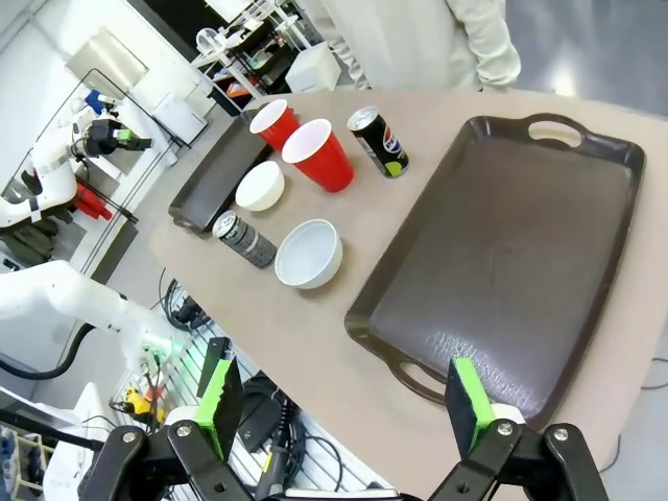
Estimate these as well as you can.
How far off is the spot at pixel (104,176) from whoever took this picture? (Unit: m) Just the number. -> 3.840
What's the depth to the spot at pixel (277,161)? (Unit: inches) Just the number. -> 33.2
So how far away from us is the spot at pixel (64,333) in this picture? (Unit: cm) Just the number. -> 361.2
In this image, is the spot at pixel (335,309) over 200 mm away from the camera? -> yes
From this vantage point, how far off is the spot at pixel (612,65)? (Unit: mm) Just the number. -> 1357
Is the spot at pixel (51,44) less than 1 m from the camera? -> no
